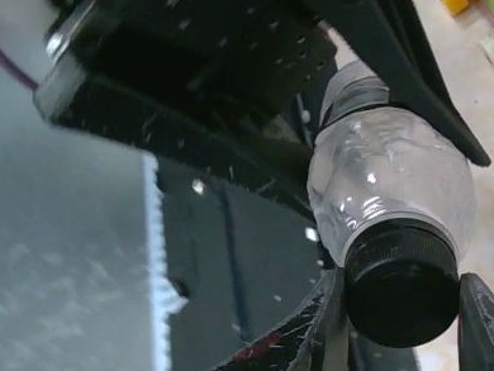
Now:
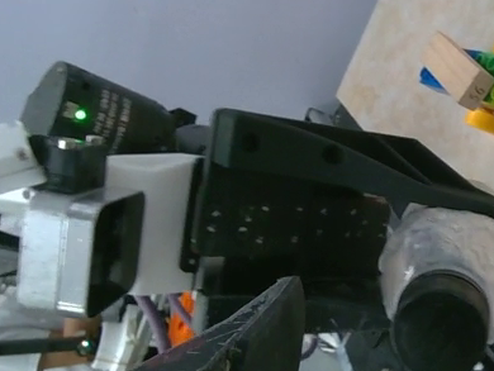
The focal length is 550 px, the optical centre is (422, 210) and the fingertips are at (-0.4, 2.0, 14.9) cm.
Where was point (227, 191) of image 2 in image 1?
out of view
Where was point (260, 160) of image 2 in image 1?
out of view
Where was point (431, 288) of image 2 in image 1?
[416, 253]
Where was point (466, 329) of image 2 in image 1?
[437, 311]
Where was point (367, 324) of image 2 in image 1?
[268, 191]
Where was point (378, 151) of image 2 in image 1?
[384, 4]
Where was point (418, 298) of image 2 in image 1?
[399, 260]
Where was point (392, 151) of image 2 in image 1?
[393, 8]
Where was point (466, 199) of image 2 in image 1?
[453, 126]
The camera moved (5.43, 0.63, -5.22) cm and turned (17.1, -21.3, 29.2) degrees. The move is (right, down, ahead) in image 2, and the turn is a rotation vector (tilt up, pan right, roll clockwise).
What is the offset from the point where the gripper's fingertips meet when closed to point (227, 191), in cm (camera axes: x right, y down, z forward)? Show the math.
In image 1: out of view, so can't triangulate
Depth by eye ≈ 22.1 cm
Right of the camera = (x − centre x) × depth ÷ focal length = (227 − 422) × 22.1 ÷ 550 = -7.8 cm
Down from the camera = (y − centre y) × depth ÷ focal length = (191 − 210) × 22.1 ÷ 550 = -0.8 cm
From the fingertips = (right, down, depth) − fingertips = (-7.8, -0.8, 22.1) − (-0.4, 2.0, 14.9) = (-7.4, -2.8, 7.2) cm
If I closed now, would that point be between the fingertips? no
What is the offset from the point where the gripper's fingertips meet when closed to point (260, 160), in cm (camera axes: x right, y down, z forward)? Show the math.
In image 1: out of view, so can't triangulate
Depth by eye ≈ 21.1 cm
Right of the camera = (x − centre x) × depth ÷ focal length = (260 − 422) × 21.1 ÷ 550 = -6.2 cm
Down from the camera = (y − centre y) × depth ÷ focal length = (160 − 210) × 21.1 ÷ 550 = -1.9 cm
From the fingertips = (right, down, depth) − fingertips = (-6.2, -1.9, 21.1) − (-0.4, 2.0, 14.9) = (-5.8, -3.9, 6.2) cm
If I closed now, would that point be between the fingertips? no
